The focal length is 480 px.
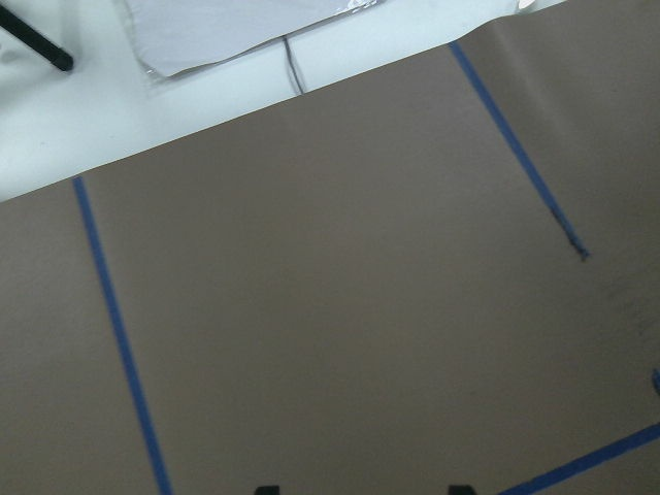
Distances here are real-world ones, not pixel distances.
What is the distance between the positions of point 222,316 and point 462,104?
1.008 feet

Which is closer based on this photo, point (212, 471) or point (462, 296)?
point (212, 471)

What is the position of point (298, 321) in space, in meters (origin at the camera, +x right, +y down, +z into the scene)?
(-0.028, 0.062, 0.417)

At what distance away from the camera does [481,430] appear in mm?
387

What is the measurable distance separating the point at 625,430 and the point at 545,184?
21.9cm

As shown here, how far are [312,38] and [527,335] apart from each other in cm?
42.1

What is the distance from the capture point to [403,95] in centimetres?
47.9

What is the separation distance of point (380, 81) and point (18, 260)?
0.386 metres

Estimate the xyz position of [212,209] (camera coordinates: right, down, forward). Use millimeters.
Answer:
(-110, -38, 450)

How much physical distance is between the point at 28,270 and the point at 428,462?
1.278 feet

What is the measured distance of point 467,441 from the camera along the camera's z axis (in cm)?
38.4

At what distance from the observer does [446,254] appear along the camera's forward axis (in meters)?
0.430

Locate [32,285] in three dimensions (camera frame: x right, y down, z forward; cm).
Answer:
(-27.1, 3.2, 43.5)

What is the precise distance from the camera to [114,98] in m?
0.574

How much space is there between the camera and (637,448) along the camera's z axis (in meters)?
0.379

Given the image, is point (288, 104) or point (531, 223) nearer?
point (531, 223)

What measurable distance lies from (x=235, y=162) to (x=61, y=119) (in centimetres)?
26.2

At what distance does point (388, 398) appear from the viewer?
0.396m

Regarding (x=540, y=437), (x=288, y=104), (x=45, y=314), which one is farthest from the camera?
(x=288, y=104)

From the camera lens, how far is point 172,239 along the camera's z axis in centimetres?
44.2

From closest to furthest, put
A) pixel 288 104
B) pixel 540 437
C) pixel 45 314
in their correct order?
pixel 540 437 < pixel 45 314 < pixel 288 104

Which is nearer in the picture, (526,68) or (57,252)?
(57,252)

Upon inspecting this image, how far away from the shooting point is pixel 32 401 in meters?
0.405
